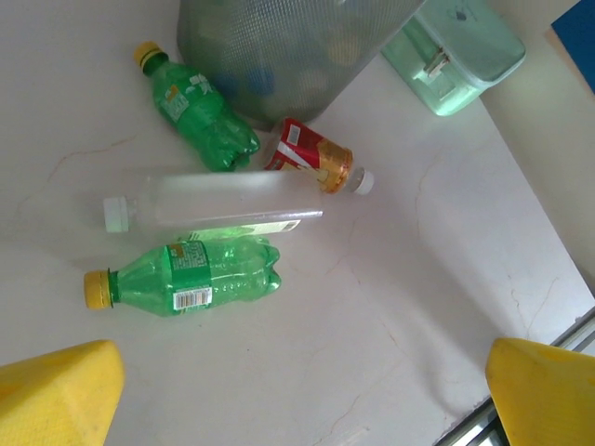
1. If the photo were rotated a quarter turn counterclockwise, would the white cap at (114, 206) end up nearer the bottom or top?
bottom
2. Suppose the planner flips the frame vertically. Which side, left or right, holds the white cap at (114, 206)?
left
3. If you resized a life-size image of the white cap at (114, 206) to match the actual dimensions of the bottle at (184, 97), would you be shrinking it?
no
